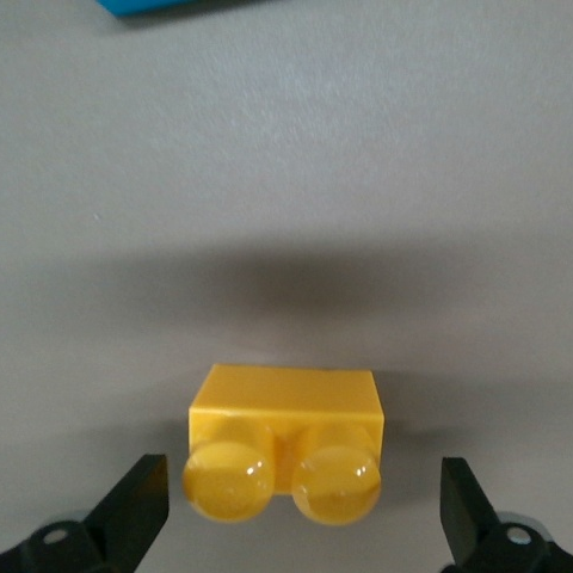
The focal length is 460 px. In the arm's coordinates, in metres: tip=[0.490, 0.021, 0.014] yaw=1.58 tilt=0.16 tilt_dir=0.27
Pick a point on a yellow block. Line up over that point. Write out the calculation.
Yellow block: at (272, 430)
Spot straight below the gripper: (306, 466)
Gap right in the image: about -0.011 m
Gap up in the image: about 0.019 m
Image right, in the arm's axes = (cos(yaw), sin(yaw)) = (cos(1.58), sin(1.58)) = (-0.009, 1.000)
Image up, in the arm's axes = (-sin(yaw), cos(yaw)) = (-1.000, -0.009)
Move = gap right * image right + gap up * image up = -0.011 * (-0.009, 1.000) + 0.019 * (-1.000, -0.009) = (-0.019, -0.011) m
New position = tip + move = (0.490, 0.021) + (-0.019, -0.011) = (0.471, 0.010) m
Distance to move = sqrt((-0.019)^2 + (-0.011)^2) = 0.022 m
Lined up before the move (within 0.02 m)? 0.022 >= 0.02, so no
